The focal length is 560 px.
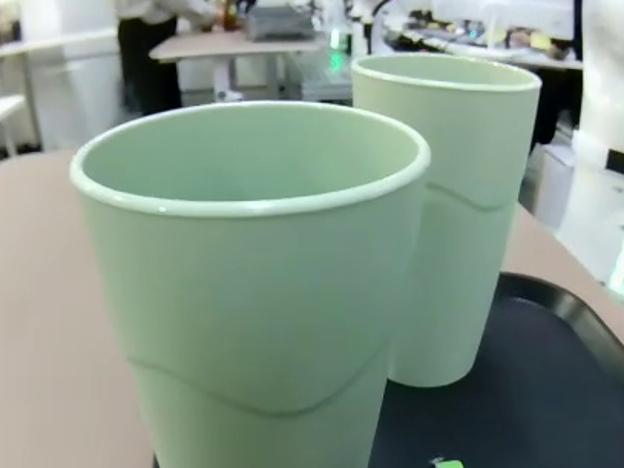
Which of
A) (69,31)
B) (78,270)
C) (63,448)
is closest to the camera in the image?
(63,448)

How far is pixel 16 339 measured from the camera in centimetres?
31.9

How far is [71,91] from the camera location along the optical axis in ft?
10.771

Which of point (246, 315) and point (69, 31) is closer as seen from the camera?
point (246, 315)

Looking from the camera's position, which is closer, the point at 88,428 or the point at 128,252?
the point at 128,252

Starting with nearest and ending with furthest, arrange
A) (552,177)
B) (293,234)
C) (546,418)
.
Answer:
(293,234)
(546,418)
(552,177)

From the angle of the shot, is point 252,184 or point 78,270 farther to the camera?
point 78,270

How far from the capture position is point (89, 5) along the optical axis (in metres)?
3.354

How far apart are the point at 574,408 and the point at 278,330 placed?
22.9 centimetres

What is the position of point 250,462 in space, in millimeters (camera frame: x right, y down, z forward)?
(-15, 57, 132)

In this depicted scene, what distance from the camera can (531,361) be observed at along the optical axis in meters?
0.304

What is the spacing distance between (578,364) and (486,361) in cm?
5.9

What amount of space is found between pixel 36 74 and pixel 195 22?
1.675 metres

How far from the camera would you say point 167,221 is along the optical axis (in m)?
0.097

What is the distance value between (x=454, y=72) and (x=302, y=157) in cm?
14.4

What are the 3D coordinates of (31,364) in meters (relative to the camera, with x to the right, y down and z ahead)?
(-0.167, 0.076, 0.298)

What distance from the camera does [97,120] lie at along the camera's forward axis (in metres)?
3.551

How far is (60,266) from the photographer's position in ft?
1.340

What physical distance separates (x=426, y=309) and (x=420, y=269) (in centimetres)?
2.3

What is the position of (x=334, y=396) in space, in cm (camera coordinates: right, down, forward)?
(0.6, 3.8, 12.8)

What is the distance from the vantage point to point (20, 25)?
3213 millimetres

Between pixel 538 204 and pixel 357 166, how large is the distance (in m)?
2.192

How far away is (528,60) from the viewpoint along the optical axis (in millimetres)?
1931
